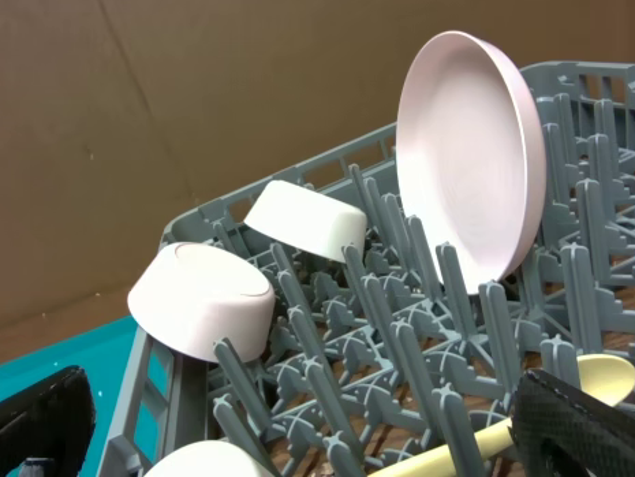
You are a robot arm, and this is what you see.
The pale yellow plastic spoon at (608, 373), relative to the gripper: left side or right side? Reply in plain English. Answer: Right, that's it.
How far from the tips of my gripper is the white round plate at (471, 148)? Reply in plain English. Answer: It measures 29.4 centimeters.
Please estimate how far the pale yellow plastic spoon at (608, 373) lies ahead of the gripper tips along its pointing axis. Reply in plain English. Answer: 10.9 centimeters forward.
